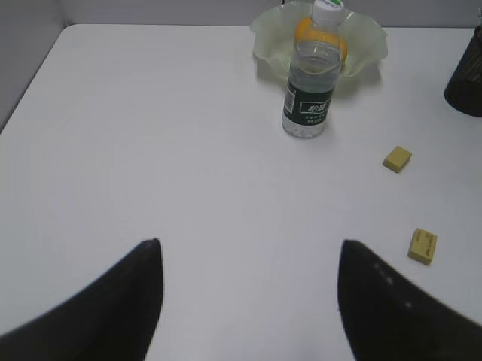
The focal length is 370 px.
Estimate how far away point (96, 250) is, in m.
0.38
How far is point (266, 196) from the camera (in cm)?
43.4
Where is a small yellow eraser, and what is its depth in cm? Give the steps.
Pixel: (424, 241)
Edge pixels: (418, 261), (427, 232)
Span in pixels = sqrt((427 - 418)^2 + (261 - 232)^2) = 30 px
Physical span: about 3.3 cm
Distance from the camera = focal length * physical span / span in pixels = 370 * 3.3 / 30 = 40.7 cm
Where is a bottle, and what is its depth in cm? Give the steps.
Pixel: (315, 68)
Edge pixels: (290, 63), (339, 72)
Span in pixels = sqrt((339 - 290)^2 + (72 - 63)^2) = 50 px
Physical span: about 5.8 cm
Distance from the camera = focal length * physical span / span in pixels = 370 * 5.8 / 50 = 42.9 cm
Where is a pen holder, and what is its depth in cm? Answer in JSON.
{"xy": [462, 93], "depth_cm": 53.5}
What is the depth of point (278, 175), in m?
0.46
